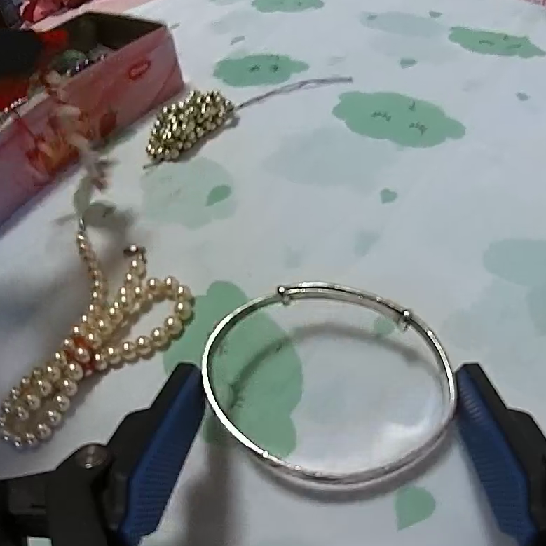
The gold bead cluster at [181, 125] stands 2.2 cm high.
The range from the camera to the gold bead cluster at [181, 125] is 21.1 cm.
